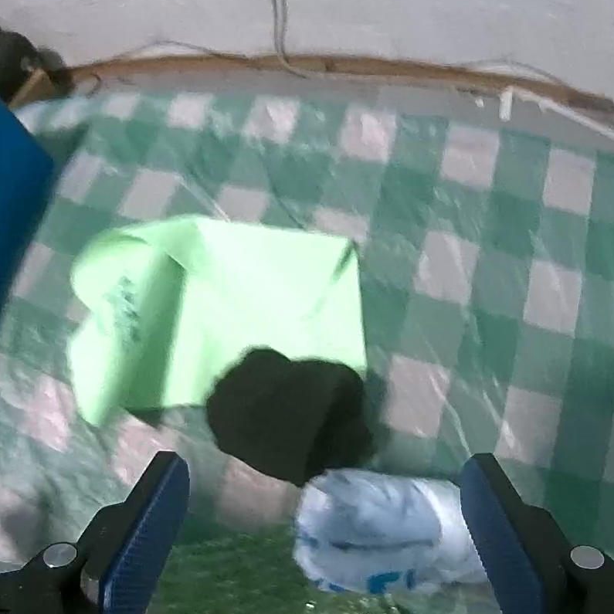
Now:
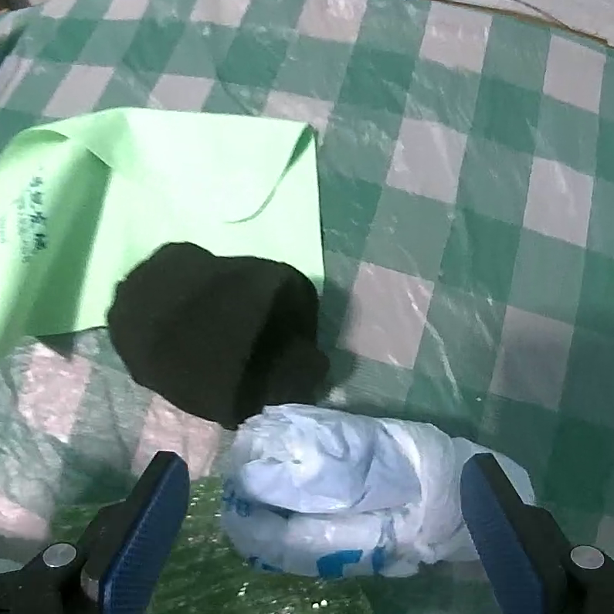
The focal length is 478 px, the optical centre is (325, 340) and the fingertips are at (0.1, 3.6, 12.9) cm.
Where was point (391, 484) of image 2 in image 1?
[419, 524]
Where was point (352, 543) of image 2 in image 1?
[392, 567]
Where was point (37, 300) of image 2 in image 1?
[133, 382]
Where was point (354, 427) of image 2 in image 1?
[392, 484]
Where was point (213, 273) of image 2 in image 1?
[289, 373]
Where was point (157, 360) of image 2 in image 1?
[246, 437]
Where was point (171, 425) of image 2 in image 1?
[246, 482]
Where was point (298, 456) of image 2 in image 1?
[352, 504]
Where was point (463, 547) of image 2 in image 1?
[473, 571]
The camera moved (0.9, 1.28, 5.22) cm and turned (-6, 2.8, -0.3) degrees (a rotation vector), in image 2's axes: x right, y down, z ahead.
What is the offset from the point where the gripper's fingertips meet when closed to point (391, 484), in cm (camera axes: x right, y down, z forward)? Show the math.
Same point in image 1: (419, 524)
Lens distortion: too large to triangulate
Depth ≈ 12.0 cm
Right of the camera ≈ 1.7 cm
Down from the camera ≈ 3.8 cm
From the fingertips = (right, down, depth) - fingertips = (1.7, 3.8, 12.0) - (0.1, 3.6, 12.9) = (1.6, 0.2, -0.9) cm
Would closing now pinch that exact spot? yes
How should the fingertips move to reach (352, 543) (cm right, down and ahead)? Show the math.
Same point in image 1: (392, 567)
Lens distortion: too large to triangulate
Depth ≈ 11.7 cm
Right of the camera ≈ 0.7 cm
Down from the camera ≈ 5.3 cm
From the fingertips = (right, down, depth) - fingertips = (0.7, 5.3, 11.7) - (0.1, 3.6, 12.9) = (0.6, 1.7, -1.2) cm
Would closing now pinch that exact spot? maybe
